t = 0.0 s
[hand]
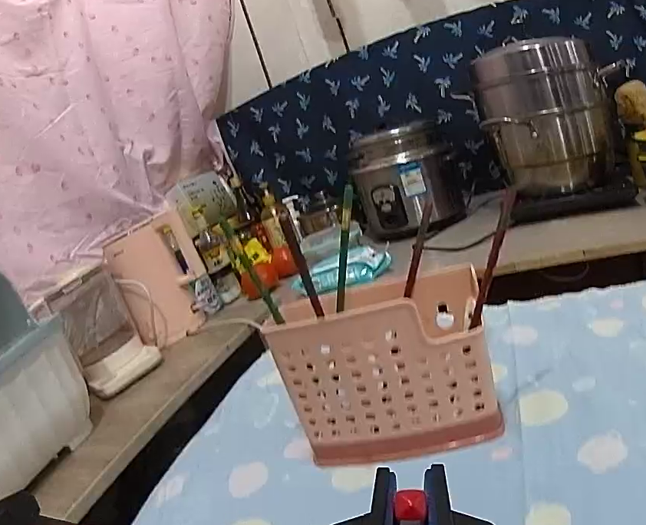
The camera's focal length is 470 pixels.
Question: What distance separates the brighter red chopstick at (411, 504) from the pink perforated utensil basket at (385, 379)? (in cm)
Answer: 29.4 centimetres

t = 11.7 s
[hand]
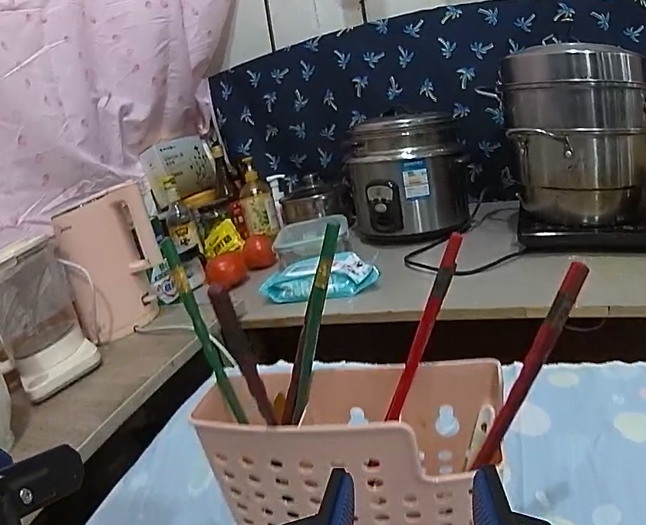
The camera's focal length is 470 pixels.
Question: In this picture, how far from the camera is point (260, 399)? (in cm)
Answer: 23.4 centimetres

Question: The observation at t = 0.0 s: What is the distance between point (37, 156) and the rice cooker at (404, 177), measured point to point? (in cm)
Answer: 83.7 centimetres

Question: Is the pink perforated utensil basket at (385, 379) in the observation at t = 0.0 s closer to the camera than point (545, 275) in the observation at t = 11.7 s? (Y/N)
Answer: Y

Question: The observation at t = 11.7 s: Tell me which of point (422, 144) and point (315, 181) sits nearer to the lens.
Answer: point (422, 144)

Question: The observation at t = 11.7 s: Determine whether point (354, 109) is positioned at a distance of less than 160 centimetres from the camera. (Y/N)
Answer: Y

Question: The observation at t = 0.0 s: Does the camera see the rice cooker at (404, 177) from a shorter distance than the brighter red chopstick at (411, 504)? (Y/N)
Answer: N

